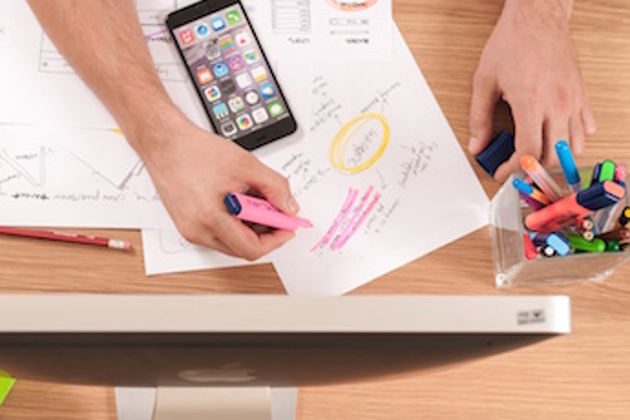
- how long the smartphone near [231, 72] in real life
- 14 centimetres
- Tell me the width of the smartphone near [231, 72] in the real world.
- 7 centimetres
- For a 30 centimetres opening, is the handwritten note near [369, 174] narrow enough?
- yep
